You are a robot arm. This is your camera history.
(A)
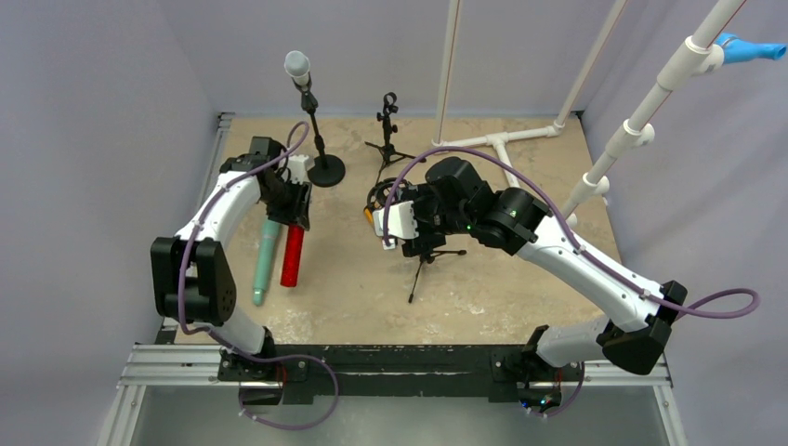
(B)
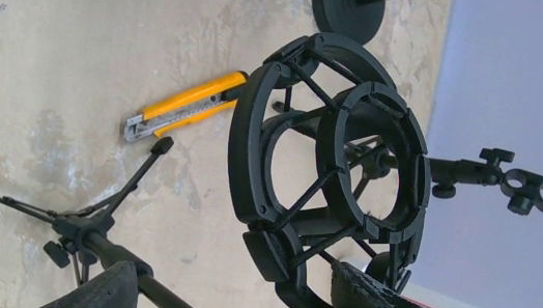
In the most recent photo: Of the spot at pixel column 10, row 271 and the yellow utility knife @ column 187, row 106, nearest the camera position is the spot at pixel column 10, row 271.
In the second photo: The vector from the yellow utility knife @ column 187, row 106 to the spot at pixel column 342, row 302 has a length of 31.4cm.
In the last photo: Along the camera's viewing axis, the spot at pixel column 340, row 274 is 13.4cm out.
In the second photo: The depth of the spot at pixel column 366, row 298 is 10.8cm.
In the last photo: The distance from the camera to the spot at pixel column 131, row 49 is 38.8cm.
